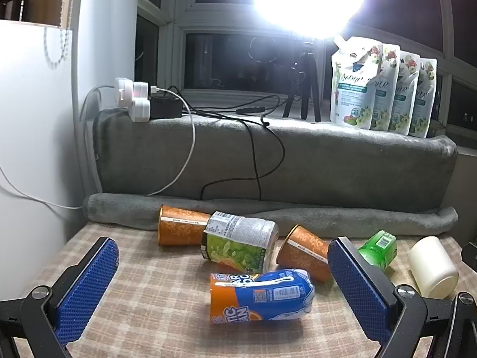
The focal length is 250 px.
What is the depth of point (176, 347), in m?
0.226
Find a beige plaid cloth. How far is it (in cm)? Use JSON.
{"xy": [148, 348], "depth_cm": 21.9}
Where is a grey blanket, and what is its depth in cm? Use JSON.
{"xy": [121, 209], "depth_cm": 44.0}
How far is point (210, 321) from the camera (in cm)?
24.3
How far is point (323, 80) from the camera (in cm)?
106.6
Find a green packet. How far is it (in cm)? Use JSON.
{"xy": [240, 243], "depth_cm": 32.7}
